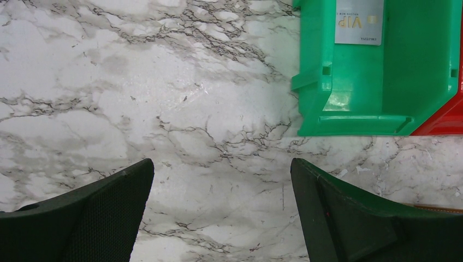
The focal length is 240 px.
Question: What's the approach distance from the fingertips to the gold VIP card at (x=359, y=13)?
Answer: 0.187 m or so.

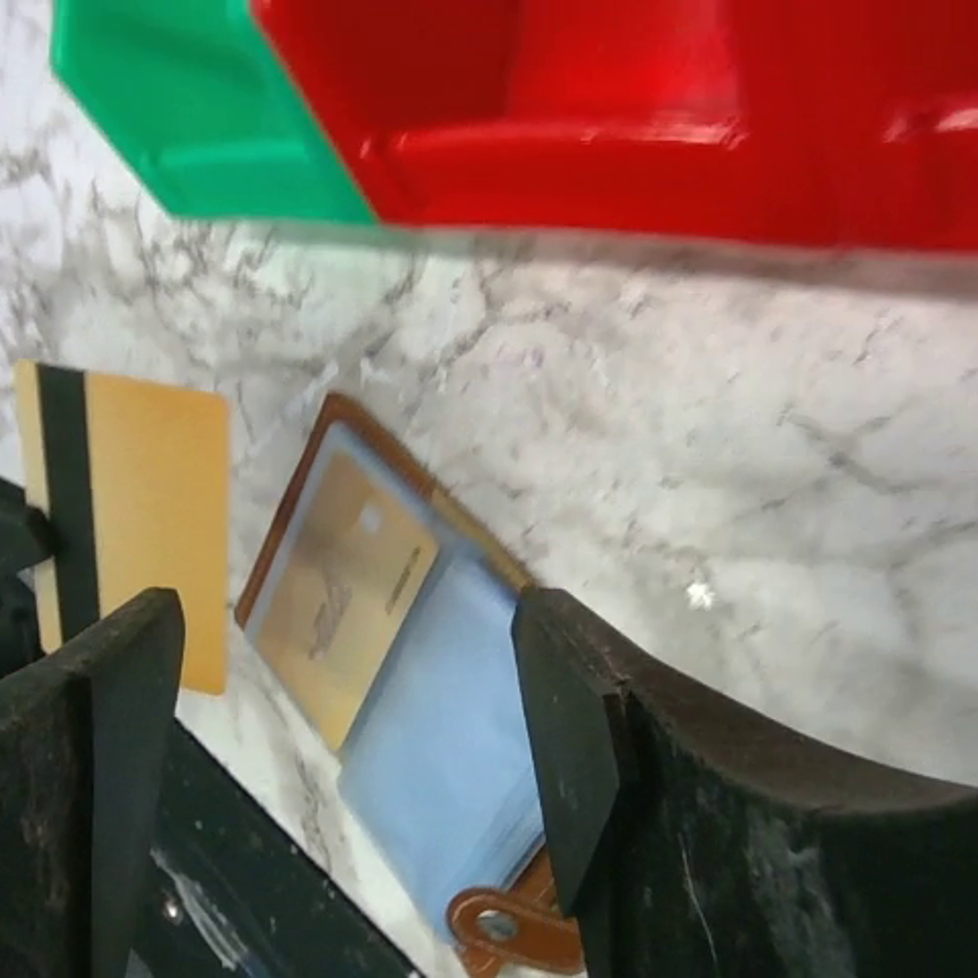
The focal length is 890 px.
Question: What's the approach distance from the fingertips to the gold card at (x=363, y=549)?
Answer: 0.082 m or so.

